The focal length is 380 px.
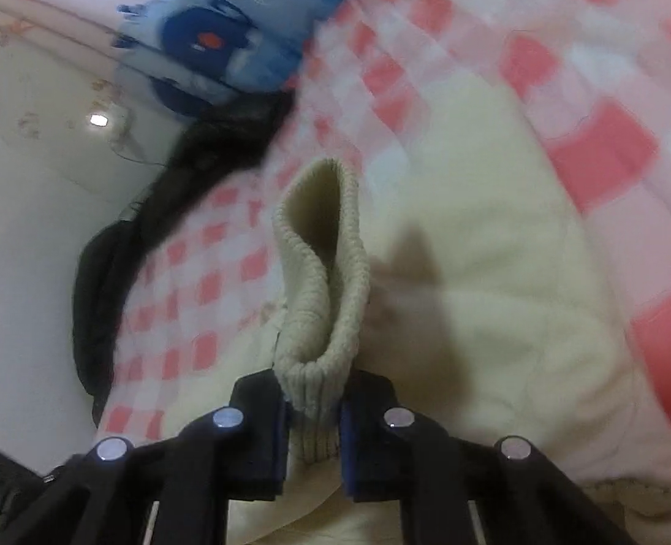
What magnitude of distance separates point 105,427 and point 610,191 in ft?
2.54

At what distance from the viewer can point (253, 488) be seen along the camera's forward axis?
6.9 centimetres

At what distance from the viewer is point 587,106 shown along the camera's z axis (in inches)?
6.56

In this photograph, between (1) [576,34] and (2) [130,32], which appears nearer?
(1) [576,34]

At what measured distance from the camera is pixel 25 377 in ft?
2.21

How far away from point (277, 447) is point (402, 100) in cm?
38.4

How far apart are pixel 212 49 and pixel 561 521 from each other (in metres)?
0.97

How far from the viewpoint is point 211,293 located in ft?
2.01

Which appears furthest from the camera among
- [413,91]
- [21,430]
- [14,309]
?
[14,309]

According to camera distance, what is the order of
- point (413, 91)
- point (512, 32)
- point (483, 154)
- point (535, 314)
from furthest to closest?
point (413, 91), point (512, 32), point (483, 154), point (535, 314)

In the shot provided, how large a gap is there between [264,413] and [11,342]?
1.01 meters

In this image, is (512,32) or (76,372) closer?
(512,32)

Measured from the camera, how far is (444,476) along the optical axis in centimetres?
6.4

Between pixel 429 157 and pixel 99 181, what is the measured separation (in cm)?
124.6

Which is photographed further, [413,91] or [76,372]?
[76,372]

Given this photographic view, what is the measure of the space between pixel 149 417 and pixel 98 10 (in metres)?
0.92

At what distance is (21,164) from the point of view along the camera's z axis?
3.075ft

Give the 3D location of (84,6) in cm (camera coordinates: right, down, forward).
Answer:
(-60.9, -65.0, 60.0)

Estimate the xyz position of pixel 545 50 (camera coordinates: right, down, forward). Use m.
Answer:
(0.155, -0.157, 0.208)

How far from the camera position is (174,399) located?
1.791 feet

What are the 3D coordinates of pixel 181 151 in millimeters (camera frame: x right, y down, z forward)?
(-357, -279, 797)

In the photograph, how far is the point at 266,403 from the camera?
0.09 meters

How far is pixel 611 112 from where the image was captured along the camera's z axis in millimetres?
150
